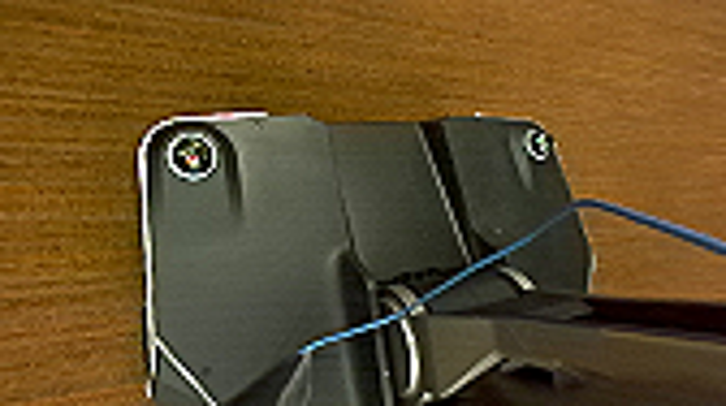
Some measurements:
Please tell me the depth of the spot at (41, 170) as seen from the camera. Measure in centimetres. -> It's 60.1 cm away.
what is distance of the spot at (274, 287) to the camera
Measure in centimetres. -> Around 44.5 cm.
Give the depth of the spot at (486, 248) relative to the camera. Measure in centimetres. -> The depth is 56.8 cm.
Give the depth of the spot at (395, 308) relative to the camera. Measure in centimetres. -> The depth is 40.8 cm.
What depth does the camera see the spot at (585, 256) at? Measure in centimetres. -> The spot at (585, 256) sits about 64.7 cm away.
